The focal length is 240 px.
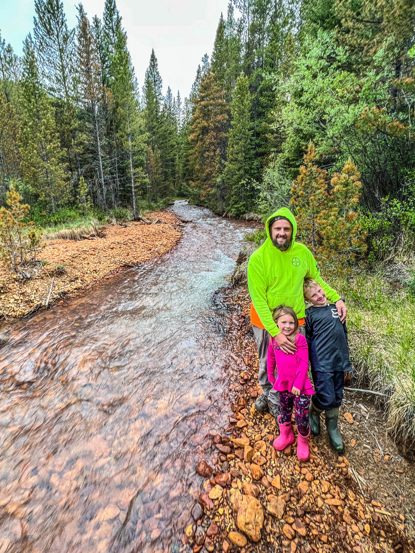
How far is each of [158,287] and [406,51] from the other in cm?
721

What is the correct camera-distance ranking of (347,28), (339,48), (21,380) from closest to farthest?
(21,380)
(339,48)
(347,28)

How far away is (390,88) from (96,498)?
28.4ft

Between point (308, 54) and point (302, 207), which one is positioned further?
point (308, 54)

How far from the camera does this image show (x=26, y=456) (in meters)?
2.47

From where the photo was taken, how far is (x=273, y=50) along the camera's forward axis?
15.3 m

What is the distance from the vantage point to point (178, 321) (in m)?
4.82

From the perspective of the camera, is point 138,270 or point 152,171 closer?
point 138,270

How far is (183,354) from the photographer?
3.93 metres

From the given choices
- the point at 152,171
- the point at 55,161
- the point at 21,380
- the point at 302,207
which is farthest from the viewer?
the point at 152,171

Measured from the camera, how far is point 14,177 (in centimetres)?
1556

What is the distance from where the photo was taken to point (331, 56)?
746 centimetres

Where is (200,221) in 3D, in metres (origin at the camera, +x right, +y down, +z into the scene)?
(-0.58, -3.99, 16.79)

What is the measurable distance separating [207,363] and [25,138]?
56.1 ft

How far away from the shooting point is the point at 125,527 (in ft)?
6.43

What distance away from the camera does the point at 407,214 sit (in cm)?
433

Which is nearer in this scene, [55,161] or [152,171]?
[55,161]

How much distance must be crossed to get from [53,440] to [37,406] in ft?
2.06

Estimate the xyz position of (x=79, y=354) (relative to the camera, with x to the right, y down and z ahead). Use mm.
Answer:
(-2060, 1227, 3853)

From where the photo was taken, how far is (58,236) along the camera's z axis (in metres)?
9.83

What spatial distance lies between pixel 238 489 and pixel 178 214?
19.1m

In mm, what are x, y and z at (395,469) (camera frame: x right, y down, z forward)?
(1533, 1561, 2201)

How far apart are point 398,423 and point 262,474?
1.32m
